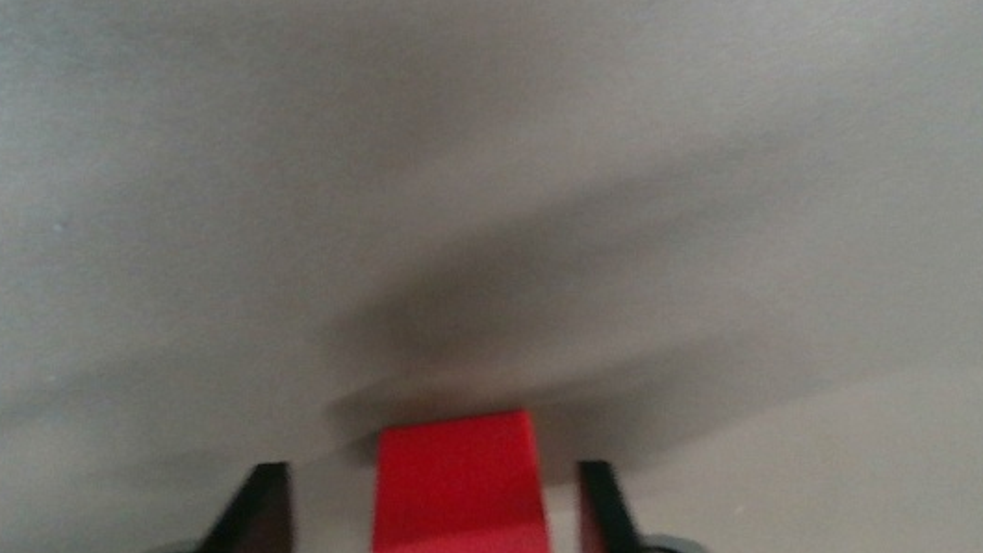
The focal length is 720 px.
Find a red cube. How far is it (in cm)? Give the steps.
Position in the image: (460, 522)
Endpoints: (371, 549), (546, 525)
Apparent size = √((546 - 371)² + (549 - 525)²) = 177 px
Real size ≈ 3.5 cm
Depth = focal length · real size / apparent size = 720 · 3.5 / 177 = 14.2 cm
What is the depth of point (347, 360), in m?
0.160
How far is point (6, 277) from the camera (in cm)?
14.6
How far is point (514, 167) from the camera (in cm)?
14.3
